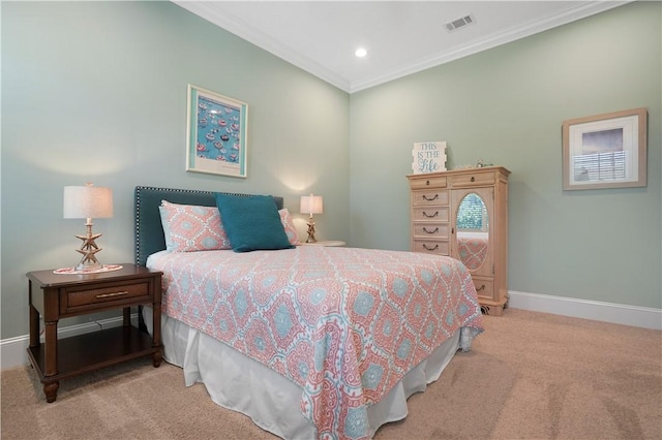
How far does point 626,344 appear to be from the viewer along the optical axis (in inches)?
94.0

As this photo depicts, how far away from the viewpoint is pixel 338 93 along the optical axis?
15.3 feet

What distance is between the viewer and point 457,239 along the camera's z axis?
3.36 metres

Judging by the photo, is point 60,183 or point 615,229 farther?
point 615,229

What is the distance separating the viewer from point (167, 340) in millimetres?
2135

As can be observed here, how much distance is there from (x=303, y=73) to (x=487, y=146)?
2.43 m

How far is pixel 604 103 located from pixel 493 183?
1.21 meters

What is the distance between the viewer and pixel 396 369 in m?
1.39

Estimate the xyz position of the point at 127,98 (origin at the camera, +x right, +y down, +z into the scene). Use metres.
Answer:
(-1.63, -0.97, 2.55)

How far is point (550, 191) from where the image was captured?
3230mm

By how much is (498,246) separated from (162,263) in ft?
9.80

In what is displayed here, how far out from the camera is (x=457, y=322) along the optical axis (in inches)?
82.1

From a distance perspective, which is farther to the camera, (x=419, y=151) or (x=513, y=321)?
(x=419, y=151)

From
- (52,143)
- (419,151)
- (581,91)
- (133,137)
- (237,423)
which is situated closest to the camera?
(237,423)

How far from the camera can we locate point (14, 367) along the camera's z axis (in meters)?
2.01

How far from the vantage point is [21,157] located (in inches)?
81.6

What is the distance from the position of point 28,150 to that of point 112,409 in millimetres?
1755

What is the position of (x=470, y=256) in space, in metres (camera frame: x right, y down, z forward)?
(1.44, 0.38, 3.30)

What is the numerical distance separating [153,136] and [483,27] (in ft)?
11.4

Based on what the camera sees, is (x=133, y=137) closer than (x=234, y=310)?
No

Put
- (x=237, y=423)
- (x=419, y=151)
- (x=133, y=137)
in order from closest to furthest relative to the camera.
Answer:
(x=237, y=423) → (x=133, y=137) → (x=419, y=151)

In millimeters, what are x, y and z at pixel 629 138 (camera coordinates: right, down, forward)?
(2663, -724, 2834)

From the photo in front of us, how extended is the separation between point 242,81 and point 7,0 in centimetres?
177
